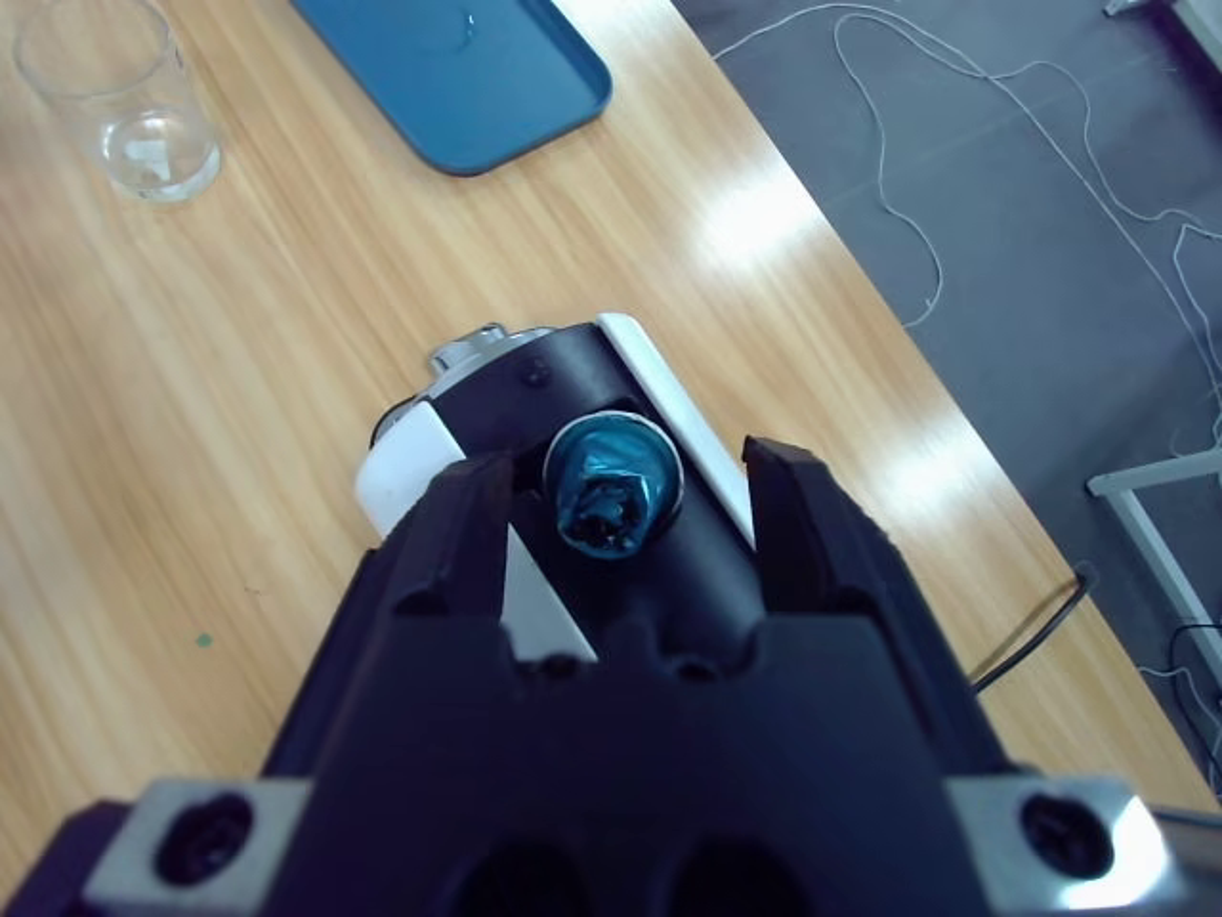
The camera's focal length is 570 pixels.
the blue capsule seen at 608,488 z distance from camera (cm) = 12.8
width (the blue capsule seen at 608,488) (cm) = 3.3
